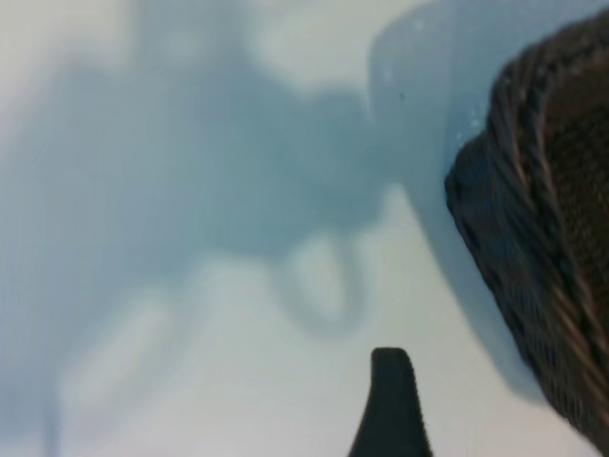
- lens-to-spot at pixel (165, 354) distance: 0.231 m
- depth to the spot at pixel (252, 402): 0.238 m
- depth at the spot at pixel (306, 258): 0.253 m
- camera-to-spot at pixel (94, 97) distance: 0.238 m
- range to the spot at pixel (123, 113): 0.240 m
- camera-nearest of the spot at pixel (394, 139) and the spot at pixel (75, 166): the spot at pixel (75, 166)
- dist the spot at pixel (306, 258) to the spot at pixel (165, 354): 0.082 m
